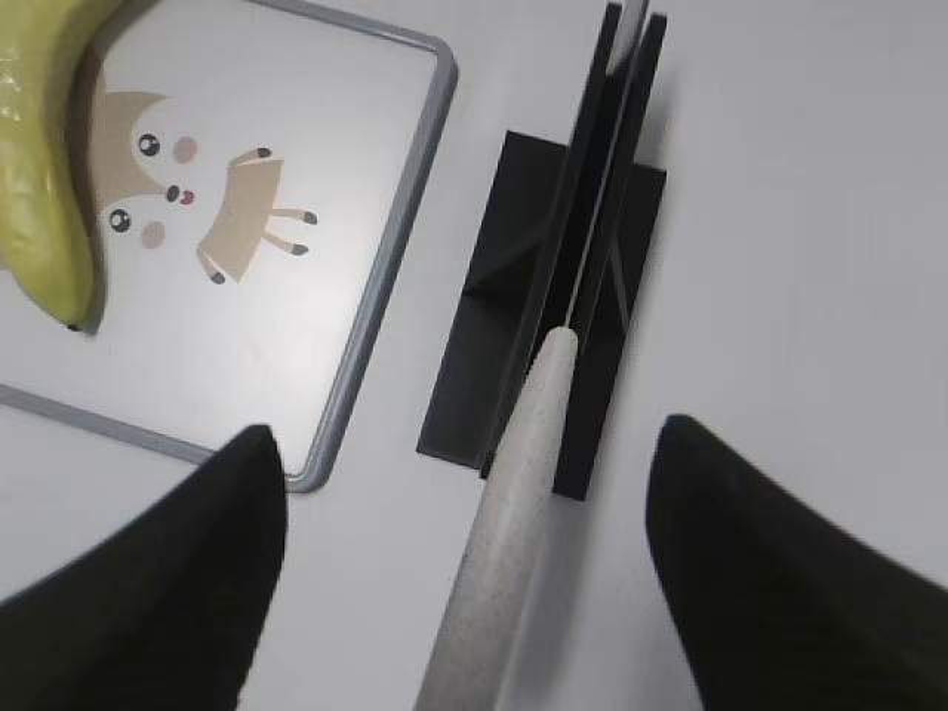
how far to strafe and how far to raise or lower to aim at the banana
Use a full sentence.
Along its own axes, the gripper should go toward the banana by 18.5 cm left and 5.8 cm up.
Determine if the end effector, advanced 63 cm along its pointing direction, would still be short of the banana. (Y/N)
N
